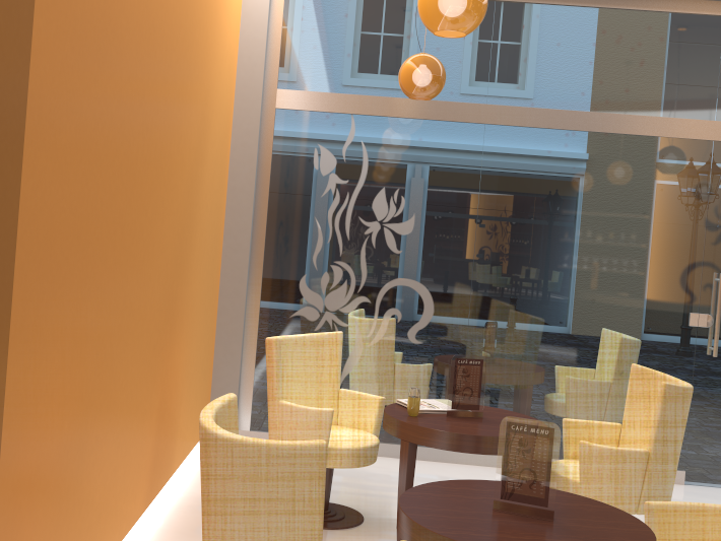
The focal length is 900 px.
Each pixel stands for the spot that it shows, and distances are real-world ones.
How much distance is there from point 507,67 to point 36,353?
4.68 metres

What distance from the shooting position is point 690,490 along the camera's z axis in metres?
6.56

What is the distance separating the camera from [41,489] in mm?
2948

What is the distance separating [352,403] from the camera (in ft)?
17.8

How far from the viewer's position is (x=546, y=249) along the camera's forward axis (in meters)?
6.65

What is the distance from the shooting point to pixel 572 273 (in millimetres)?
6657

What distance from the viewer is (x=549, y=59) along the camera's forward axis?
260 inches

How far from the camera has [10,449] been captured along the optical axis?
2.64 m

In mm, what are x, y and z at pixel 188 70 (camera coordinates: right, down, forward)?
(-923, -1074, 4763)

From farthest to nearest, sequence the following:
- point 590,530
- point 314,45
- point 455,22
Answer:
point 314,45, point 455,22, point 590,530

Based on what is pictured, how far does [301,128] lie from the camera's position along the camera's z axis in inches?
260

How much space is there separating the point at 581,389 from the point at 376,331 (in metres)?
1.55

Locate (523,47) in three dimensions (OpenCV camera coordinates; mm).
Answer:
(1184, -1627, 6591)

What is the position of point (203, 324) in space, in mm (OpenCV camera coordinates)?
(-1050, 360, 5988)

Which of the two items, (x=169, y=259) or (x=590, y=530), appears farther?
(x=169, y=259)

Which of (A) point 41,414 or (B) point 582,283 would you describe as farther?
(B) point 582,283

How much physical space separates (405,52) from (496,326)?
211 cm

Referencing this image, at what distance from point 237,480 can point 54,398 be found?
2.56ft

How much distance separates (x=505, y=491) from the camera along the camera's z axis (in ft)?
10.6

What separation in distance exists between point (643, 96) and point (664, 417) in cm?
295

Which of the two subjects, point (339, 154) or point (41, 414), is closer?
point (41, 414)

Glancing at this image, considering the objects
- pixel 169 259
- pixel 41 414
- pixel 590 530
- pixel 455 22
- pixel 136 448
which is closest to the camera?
pixel 41 414

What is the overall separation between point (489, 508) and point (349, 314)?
349 centimetres
